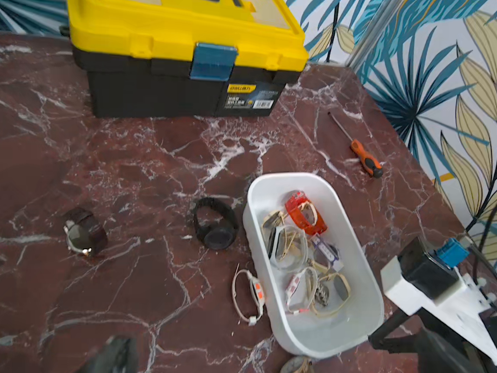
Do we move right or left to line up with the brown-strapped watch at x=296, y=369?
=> Right, I think.
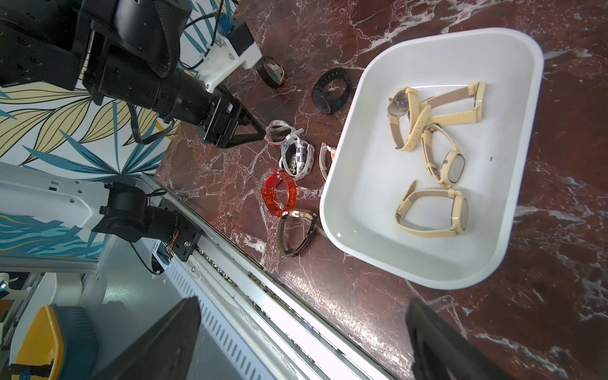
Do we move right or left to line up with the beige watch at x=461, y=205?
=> Right, I think.
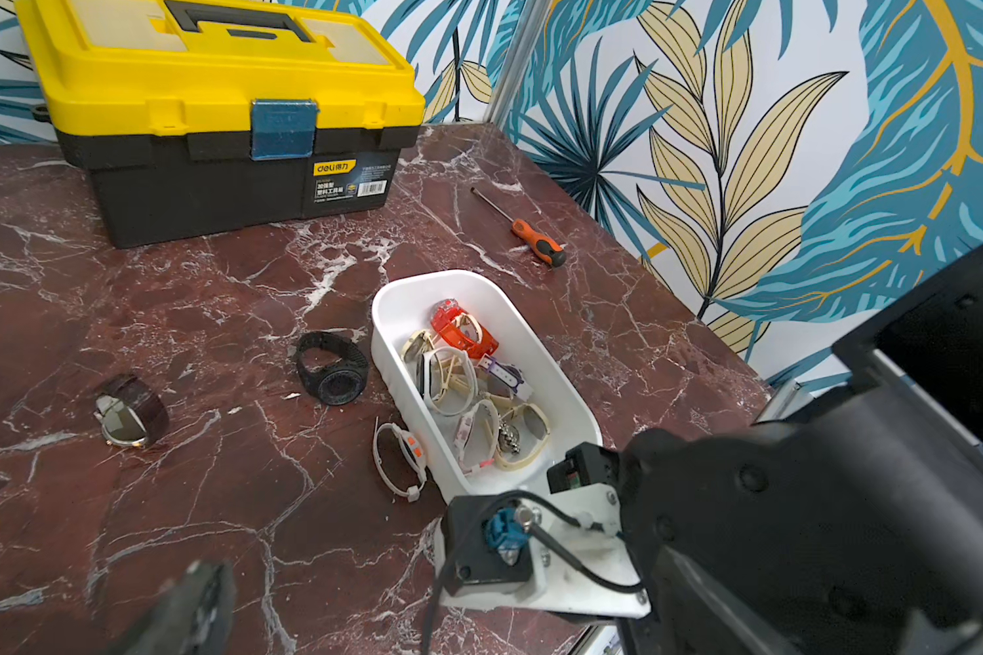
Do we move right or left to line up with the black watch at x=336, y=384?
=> Left, I think.
